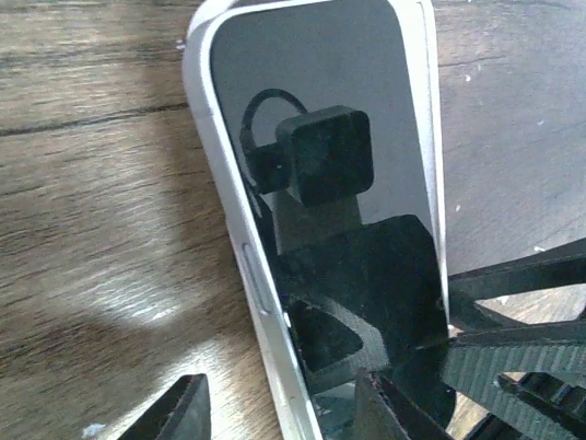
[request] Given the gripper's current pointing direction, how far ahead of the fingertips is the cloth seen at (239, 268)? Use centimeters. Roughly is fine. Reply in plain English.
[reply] This photo doesn't show any cloth.
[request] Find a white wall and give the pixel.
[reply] I don't see the white wall anywhere in the frame.
